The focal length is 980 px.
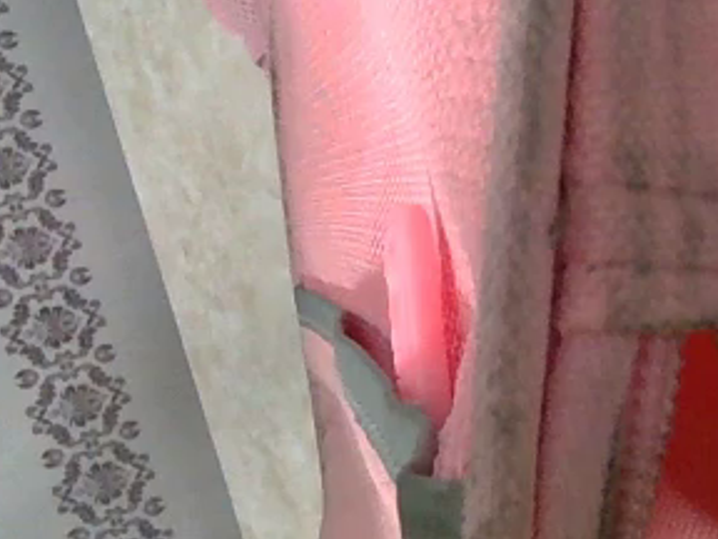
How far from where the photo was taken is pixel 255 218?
51.5 centimetres

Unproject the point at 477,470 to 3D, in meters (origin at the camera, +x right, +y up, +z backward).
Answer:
(0.008, -0.013, -0.066)

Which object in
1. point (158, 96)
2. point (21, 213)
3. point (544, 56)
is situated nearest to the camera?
point (544, 56)

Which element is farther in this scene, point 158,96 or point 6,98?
point 6,98

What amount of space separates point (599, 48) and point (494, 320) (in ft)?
0.064

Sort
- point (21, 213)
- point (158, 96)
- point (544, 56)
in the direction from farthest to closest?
point (21, 213), point (158, 96), point (544, 56)

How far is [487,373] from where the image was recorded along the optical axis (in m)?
0.065

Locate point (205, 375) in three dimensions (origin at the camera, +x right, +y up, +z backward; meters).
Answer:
(-0.102, -0.071, -0.677)

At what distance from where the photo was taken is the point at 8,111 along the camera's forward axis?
0.730 meters

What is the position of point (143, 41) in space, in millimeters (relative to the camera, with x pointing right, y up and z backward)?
(-126, 135, -592)

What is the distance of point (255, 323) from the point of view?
0.560 meters

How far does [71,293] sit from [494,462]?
0.704 metres

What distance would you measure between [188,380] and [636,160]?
2.353ft

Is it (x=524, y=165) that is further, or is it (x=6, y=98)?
(x=6, y=98)

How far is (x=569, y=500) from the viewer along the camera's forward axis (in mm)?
66

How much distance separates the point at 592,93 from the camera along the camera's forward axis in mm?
65

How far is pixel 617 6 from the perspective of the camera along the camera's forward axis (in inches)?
2.55

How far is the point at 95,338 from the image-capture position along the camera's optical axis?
2.426 feet

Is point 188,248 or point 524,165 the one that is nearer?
point 524,165

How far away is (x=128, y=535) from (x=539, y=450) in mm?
717

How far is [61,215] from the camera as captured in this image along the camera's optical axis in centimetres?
73.8

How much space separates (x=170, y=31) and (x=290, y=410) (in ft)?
0.716
